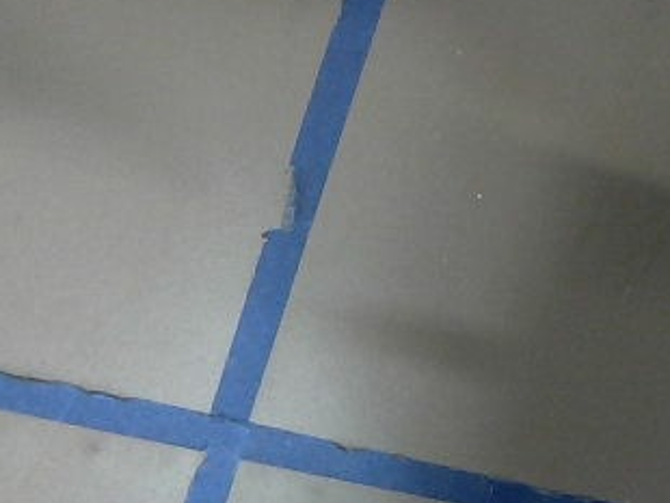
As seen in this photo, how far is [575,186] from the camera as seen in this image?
0.259 meters

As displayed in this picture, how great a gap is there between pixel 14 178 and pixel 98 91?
0.090 ft

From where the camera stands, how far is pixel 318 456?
0.871 ft

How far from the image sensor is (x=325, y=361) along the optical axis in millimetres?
260

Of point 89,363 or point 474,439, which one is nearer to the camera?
point 89,363

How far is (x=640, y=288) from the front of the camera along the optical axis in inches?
10.57

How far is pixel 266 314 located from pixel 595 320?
89 millimetres

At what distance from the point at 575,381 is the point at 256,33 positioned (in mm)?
127

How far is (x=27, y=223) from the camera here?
241mm

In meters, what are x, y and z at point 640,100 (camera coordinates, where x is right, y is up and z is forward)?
(0.081, 0.040, 0.256)

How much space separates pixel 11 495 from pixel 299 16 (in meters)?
0.135

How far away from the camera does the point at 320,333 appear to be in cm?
25.8

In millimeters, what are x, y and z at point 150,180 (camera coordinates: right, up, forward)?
(-43, 17, 243)

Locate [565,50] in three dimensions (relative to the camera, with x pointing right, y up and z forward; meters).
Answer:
(0.059, 0.052, 0.250)

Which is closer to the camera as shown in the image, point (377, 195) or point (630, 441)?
point (377, 195)

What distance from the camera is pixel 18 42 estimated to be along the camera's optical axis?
0.759 ft

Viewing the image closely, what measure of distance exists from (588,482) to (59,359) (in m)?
0.146

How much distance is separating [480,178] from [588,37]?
4.6 centimetres

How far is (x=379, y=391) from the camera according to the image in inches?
10.39

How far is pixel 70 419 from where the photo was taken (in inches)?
9.97

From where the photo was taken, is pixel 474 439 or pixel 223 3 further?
pixel 474 439
